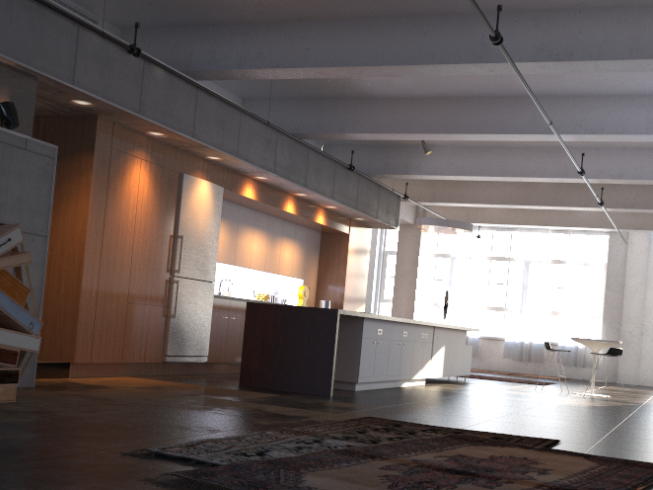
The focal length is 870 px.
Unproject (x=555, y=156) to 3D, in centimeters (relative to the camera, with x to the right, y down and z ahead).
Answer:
(370, -142, 1407)

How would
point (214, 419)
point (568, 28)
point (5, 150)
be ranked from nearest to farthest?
point (214, 419), point (5, 150), point (568, 28)

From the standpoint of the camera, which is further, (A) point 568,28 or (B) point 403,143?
(B) point 403,143

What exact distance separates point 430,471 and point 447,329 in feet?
31.7

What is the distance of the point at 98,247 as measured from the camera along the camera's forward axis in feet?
30.6

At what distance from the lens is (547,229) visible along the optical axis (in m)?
22.4

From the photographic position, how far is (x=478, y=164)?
14.6 metres

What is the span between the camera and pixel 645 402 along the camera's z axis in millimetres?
13627

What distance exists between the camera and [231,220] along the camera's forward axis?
12.9 meters

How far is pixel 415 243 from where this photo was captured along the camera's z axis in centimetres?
2077

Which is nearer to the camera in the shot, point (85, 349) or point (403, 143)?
point (85, 349)

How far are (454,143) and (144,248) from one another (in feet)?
21.0

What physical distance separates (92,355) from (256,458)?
5.12 m

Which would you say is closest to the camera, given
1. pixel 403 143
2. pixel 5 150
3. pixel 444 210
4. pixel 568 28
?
pixel 5 150

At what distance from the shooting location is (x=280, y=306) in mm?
9860

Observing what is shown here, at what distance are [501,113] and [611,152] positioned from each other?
3128mm

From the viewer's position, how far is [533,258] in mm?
22460

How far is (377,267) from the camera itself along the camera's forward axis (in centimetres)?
2408

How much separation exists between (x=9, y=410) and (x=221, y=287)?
7.22 meters

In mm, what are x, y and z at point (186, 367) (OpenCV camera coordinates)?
(-1759, 1554, 11059)

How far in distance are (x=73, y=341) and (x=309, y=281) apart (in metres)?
6.82

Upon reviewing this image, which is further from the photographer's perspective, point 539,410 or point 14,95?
point 539,410

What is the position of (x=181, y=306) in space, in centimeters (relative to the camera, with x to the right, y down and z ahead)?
(-175, 75, 1070)
